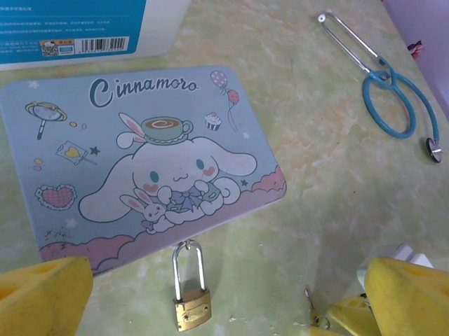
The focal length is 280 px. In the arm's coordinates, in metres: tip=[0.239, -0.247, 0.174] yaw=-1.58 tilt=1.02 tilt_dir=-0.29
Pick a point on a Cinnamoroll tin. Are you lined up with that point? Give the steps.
Cinnamoroll tin: pixel (140, 140)
Where the gripper would land, going straight down: (147, 278)
Error right in the picture ~ -0.029 m
Error up in the picture ~ 0.084 m
Picture right, in the arm's axes = (cos(yaw), sin(yaw)) = (cos(-1.58), sin(-1.58)) = (-0.009, -1.000)
Picture up, in the arm's axes = (-sin(yaw), cos(yaw)) = (1.000, -0.009)
Move = error right * picture right + error up * picture up = -0.029 * (-0.009, -1.000) + 0.084 * (1.000, -0.009) = (0.084, 0.028) m
Goal = tip + move = (0.239, -0.247) + (0.084, 0.028) = (0.323, -0.219) m
Distance to move = sqrt(0.084**2 + 0.028**2) = 0.089 m
Lined up (within 0.02 m)? 0.089 >= 0.02, so no
